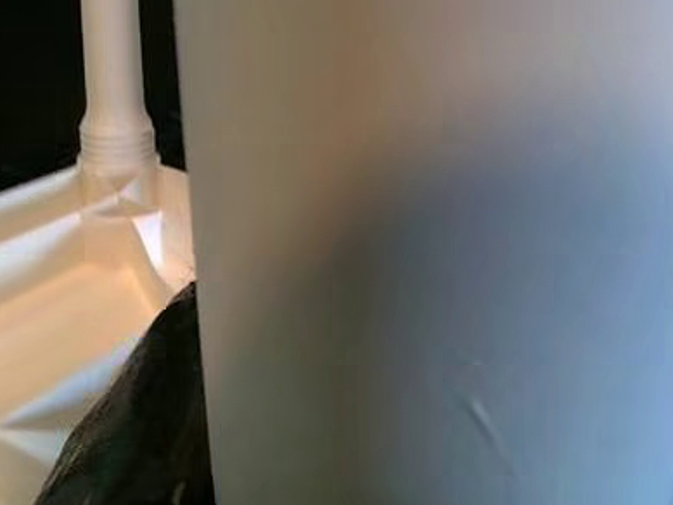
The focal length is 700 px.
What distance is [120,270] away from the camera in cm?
38.5

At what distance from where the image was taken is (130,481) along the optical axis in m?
0.06

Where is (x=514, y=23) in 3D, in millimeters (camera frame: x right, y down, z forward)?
(11, -15, 44)

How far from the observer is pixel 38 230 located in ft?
1.24

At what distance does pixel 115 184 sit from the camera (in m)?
0.44

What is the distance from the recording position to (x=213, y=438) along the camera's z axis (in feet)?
0.20

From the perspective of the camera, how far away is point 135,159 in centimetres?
44.1

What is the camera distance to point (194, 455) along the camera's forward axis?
6.1 centimetres

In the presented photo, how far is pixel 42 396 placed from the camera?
28.6 cm

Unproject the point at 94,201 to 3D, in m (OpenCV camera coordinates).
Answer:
(-0.153, -0.032, 0.437)

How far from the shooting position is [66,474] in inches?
2.43

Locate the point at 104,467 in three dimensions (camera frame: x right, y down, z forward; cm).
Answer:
(-2.0, 1.9, 6.1)
